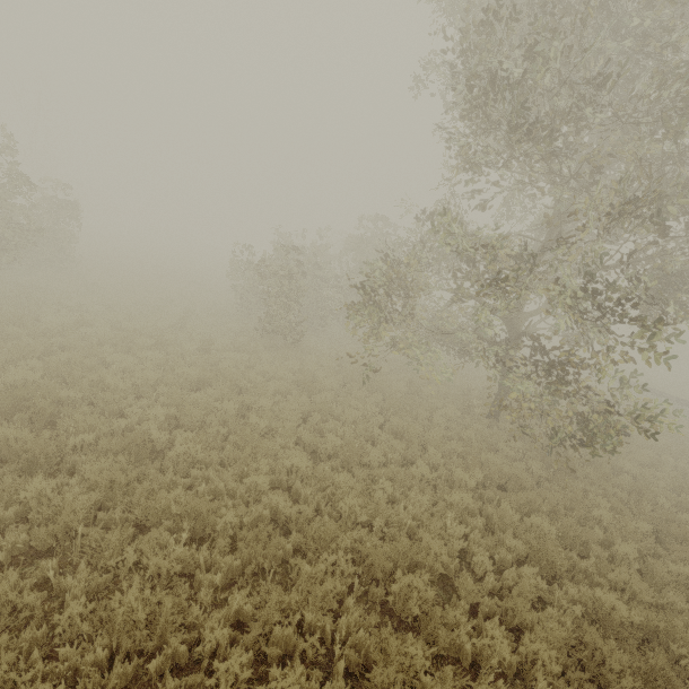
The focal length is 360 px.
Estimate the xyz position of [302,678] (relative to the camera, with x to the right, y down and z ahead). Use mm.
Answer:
(-465, 3683, 4056)

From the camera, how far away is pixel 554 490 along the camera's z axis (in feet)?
32.1

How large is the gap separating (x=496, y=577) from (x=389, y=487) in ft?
7.99

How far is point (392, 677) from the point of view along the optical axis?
418 cm

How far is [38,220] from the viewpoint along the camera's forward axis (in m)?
18.3

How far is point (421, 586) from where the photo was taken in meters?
5.28

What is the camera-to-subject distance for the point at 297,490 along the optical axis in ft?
24.2

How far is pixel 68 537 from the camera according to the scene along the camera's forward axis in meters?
5.19

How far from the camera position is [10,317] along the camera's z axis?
11.6 meters

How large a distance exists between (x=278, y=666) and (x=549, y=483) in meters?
8.79

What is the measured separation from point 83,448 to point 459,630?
23.6 feet

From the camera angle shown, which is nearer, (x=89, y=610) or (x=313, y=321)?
(x=89, y=610)

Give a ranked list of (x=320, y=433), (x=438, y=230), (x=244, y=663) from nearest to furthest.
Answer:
1. (x=244, y=663)
2. (x=438, y=230)
3. (x=320, y=433)

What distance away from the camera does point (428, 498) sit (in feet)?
25.6

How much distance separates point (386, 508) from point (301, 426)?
360cm

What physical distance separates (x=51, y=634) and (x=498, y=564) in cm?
684

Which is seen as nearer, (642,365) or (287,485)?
(287,485)

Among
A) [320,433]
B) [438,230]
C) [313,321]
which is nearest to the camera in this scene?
[438,230]

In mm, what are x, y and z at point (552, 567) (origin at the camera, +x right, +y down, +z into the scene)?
(3815, 4077, 6626)

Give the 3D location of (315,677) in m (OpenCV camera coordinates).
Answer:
(-0.33, 3.82, 4.22)

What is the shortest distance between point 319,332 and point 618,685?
1692 centimetres

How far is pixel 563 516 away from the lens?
28.2 feet

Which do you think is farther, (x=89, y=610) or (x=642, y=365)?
(x=642, y=365)
